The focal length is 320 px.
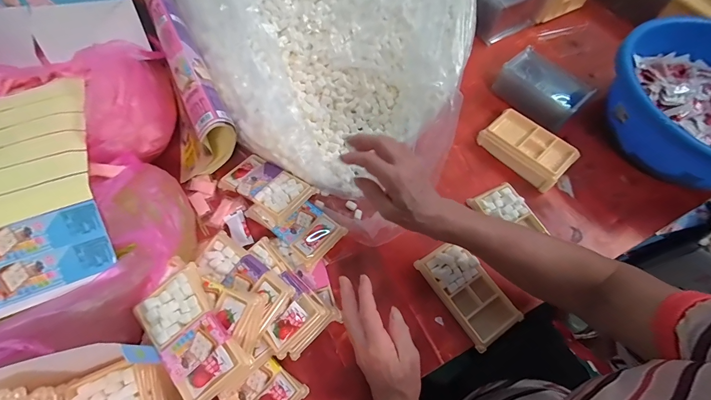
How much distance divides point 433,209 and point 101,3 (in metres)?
0.561

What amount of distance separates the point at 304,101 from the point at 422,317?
1.249 feet

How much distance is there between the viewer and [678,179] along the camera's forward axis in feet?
1.713

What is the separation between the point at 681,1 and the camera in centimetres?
64.9

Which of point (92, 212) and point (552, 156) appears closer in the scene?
point (92, 212)

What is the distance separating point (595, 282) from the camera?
349 mm

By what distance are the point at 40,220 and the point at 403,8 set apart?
1.877ft

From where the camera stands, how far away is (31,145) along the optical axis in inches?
16.13

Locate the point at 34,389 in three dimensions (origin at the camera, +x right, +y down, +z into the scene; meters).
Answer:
(-0.291, 0.171, 0.293)

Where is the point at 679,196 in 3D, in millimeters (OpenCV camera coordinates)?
(529, -6, 529)

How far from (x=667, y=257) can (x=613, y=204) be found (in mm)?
285

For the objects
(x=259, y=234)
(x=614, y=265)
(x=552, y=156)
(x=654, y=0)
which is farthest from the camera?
(x=654, y=0)

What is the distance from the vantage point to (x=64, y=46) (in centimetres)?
51.2

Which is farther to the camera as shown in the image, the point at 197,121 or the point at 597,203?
the point at 597,203

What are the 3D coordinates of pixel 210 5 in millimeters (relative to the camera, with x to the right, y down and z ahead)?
(-221, -296, 497)

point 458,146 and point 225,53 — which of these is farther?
point 458,146

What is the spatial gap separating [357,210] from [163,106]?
1.126 ft

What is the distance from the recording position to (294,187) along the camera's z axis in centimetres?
48.4

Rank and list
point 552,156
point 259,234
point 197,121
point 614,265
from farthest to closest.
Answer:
point 552,156, point 259,234, point 197,121, point 614,265

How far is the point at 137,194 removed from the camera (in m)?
0.390

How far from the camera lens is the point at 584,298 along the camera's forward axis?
13.81 inches

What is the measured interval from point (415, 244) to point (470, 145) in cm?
21.8

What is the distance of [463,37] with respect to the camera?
0.521 meters
